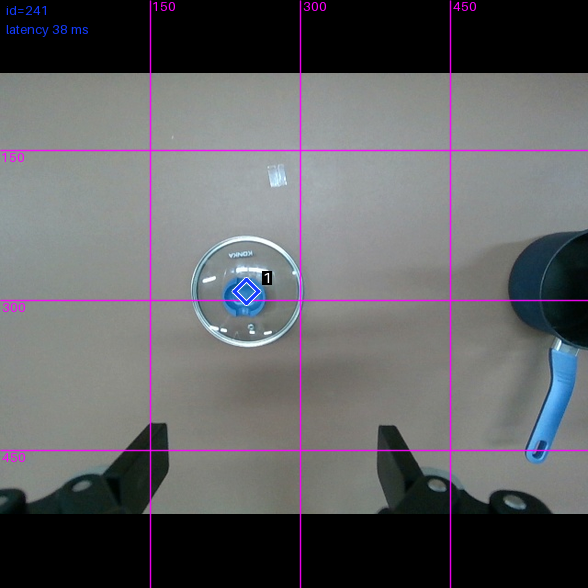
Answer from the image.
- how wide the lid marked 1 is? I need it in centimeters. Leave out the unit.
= 17.0
